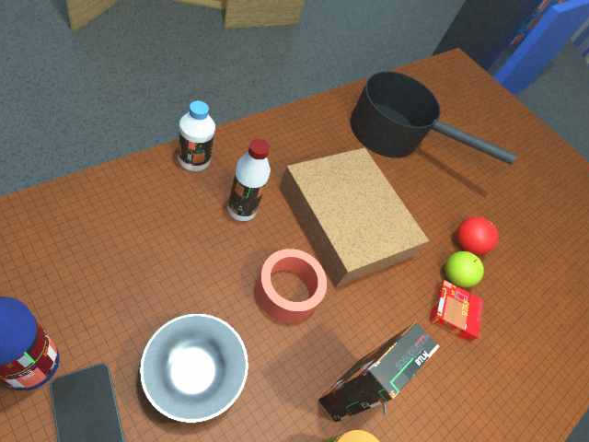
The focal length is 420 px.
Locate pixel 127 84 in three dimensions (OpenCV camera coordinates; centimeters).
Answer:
(-69.1, -56.6, 171.8)

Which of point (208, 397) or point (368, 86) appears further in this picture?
point (368, 86)

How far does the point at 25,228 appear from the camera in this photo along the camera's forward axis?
624 millimetres

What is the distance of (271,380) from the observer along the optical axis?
0.60 metres

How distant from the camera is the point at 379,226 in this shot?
72.6cm

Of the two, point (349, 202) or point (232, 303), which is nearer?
point (232, 303)

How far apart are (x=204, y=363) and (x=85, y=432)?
0.533 feet

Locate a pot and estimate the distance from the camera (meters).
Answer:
[409,110], 0.985 meters

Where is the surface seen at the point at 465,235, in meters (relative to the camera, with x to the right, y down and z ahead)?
(0.319, 0.027, 0.791)

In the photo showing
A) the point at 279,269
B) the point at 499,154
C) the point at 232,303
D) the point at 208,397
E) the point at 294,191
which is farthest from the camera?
the point at 499,154

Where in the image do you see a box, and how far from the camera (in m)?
(351,215), 0.723 m

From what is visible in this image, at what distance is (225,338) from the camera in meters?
0.59

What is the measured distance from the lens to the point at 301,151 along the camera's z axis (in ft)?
2.82

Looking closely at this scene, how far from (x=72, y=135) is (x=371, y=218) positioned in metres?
1.26

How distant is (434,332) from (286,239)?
29.6 centimetres

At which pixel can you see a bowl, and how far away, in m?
[193, 367], 0.578 m

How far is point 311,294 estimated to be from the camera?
2.214 ft

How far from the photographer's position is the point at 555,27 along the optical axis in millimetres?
1929

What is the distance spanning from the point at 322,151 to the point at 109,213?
43.3cm

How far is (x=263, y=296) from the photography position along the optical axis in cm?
63.2
